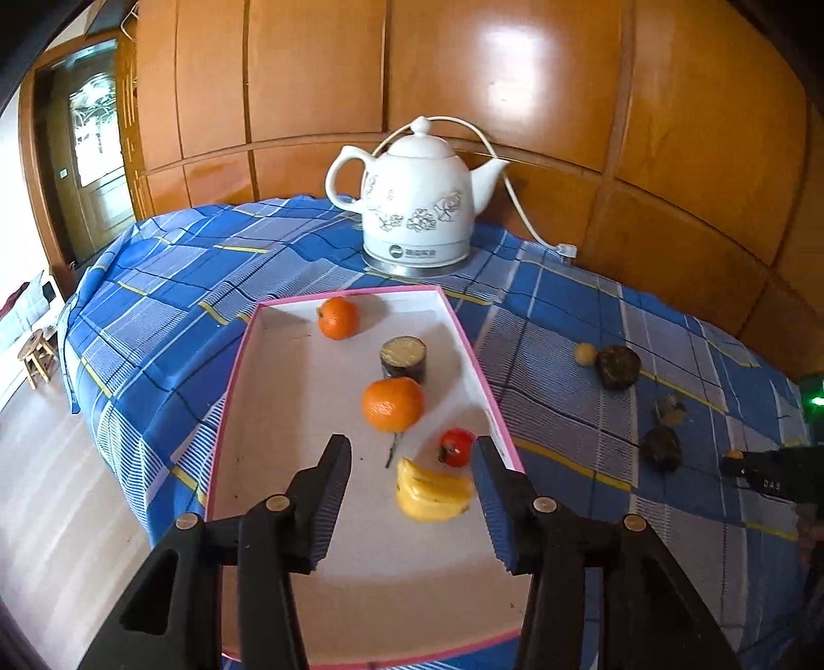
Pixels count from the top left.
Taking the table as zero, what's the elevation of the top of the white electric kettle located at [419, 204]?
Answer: Its top is 15.8 cm up.
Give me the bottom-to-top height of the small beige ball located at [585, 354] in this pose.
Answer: Its top is 1.7 cm up.
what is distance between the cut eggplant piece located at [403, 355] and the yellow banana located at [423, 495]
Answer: Close to 11.1 cm.
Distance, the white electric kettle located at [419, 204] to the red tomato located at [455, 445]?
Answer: I'd say 26.2 cm.
